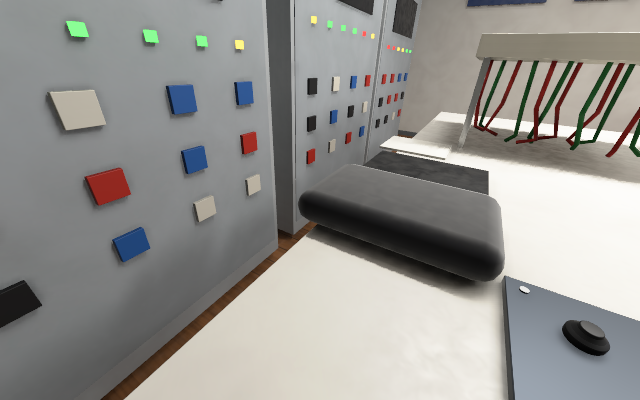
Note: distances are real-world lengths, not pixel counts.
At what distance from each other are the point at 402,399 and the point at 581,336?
29.4 cm

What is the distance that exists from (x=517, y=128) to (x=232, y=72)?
1.511m

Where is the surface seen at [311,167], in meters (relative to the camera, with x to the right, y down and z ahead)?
(-0.060, -0.231, 1.809)

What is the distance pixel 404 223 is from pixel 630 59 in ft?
3.957

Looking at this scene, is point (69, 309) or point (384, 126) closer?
point (69, 309)

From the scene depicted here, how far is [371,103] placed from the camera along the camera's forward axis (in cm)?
255.5

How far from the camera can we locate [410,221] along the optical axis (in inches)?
21.64

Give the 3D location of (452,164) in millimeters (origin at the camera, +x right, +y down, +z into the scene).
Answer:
(555, -149, 1066)

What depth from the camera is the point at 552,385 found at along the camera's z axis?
1.109 feet

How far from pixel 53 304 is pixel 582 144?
8.486ft

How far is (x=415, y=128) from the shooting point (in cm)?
471.0

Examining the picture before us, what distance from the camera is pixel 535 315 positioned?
43.4cm

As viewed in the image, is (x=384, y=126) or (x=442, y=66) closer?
(x=384, y=126)

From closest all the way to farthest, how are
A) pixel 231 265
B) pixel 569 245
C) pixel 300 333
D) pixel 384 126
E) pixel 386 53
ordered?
1. pixel 300 333
2. pixel 569 245
3. pixel 231 265
4. pixel 386 53
5. pixel 384 126

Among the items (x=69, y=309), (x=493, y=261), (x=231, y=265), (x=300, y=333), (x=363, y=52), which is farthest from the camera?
(x=363, y=52)

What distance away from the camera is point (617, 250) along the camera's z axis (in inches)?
24.88

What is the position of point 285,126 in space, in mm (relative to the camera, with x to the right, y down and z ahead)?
(-205, -437, 1513)

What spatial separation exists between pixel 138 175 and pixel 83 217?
18.6 centimetres

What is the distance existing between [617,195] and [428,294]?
98.8cm

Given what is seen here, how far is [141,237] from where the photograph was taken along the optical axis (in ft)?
2.897

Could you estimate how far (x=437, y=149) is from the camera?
4.260ft

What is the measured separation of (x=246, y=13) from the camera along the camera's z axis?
40.04 inches
